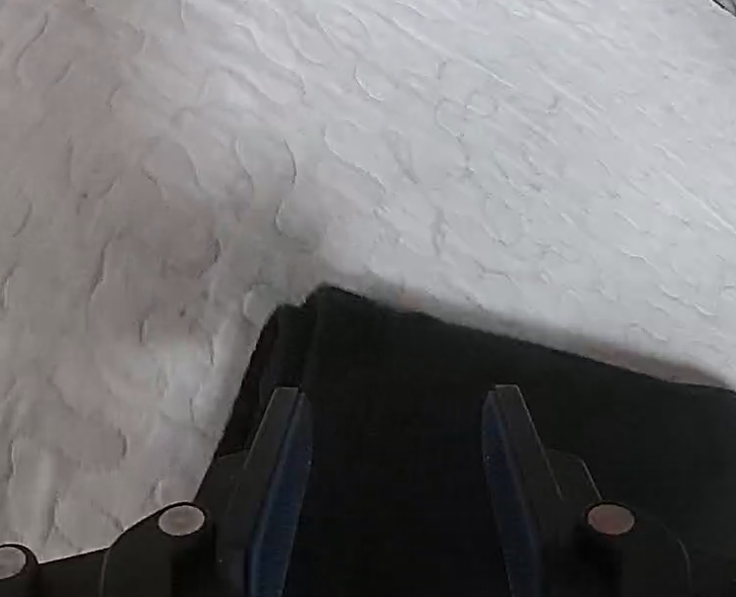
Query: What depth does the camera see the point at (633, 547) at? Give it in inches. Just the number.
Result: 2.8
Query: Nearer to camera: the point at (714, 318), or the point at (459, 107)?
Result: point at (459, 107)
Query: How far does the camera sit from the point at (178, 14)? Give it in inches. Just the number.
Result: 7.0
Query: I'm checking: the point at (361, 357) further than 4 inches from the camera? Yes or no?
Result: Yes
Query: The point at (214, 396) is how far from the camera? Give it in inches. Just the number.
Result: 6.6
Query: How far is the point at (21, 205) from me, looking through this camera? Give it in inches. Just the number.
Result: 5.9
